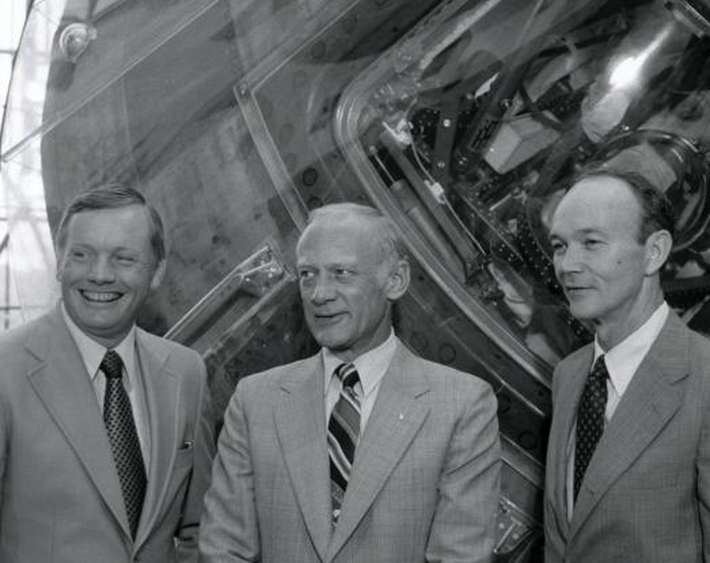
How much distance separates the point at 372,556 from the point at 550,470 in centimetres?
35

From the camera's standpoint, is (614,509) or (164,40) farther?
(164,40)

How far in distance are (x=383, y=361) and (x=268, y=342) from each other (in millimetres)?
300

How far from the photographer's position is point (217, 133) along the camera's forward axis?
79.3 inches

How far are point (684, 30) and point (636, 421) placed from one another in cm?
70

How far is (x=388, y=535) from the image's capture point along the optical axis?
1.74 meters

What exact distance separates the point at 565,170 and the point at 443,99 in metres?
0.26

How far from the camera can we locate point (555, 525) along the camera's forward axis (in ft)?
6.02

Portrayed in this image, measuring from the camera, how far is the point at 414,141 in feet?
6.45

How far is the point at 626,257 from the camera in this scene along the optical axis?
1.76 m

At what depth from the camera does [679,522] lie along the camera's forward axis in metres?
1.73

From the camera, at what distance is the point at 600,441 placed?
5.83 ft

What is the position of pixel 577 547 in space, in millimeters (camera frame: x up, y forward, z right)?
(-439, 1777, 368)

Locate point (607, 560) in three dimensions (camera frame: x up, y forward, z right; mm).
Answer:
(-458, 1764, 414)

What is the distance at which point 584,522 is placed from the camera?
1.76m

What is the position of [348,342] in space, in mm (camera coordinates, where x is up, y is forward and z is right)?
(-103, 1798, -11)

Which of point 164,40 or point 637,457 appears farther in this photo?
point 164,40

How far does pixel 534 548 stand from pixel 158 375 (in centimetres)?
75

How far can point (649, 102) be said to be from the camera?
1.89m

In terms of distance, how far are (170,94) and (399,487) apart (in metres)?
0.87
